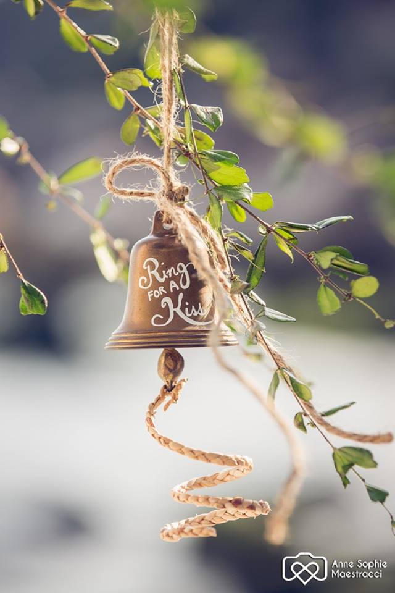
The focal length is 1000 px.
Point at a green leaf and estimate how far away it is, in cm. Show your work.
Location: (257, 265)
Opposite edges: (249, 291), (266, 235)
Apparent size = √((266 - 249)² + (291 - 235)²) = 59 px
Real size ≈ 2.6 cm
Distance = focal length × real size / apparent size = 1000 × 2.6 / 59 = 44.1 cm
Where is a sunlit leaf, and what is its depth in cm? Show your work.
Location: (153, 54)
Opposite edges: (152, 78), (153, 21)
Apparent size = √((153 - 152)² + (78 - 21)²) = 57 px
Real size ≈ 2.6 cm
Distance = focal length × real size / apparent size = 1000 × 2.6 / 57 = 45.6 cm
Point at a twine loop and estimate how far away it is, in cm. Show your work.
Location: (146, 193)
Opposite edges: (107, 171), (188, 192)
Apparent size = √((188 - 107)² + (192 - 171)²) = 84 px
Real size ≈ 4.0 cm
Distance = focal length × real size / apparent size = 1000 × 4.0 / 84 = 47.6 cm
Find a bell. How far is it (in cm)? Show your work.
Location: (166, 297)
Opposite edges: (155, 213), (173, 346)
Apparent size = √((173 - 155)² + (346 - 213)²) = 134 px
Real size ≈ 6.5 cm
Distance = focal length × real size / apparent size = 1000 × 6.5 / 134 = 48.5 cm
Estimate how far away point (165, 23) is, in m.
0.422
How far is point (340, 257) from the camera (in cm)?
43.2
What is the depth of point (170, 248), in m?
0.484
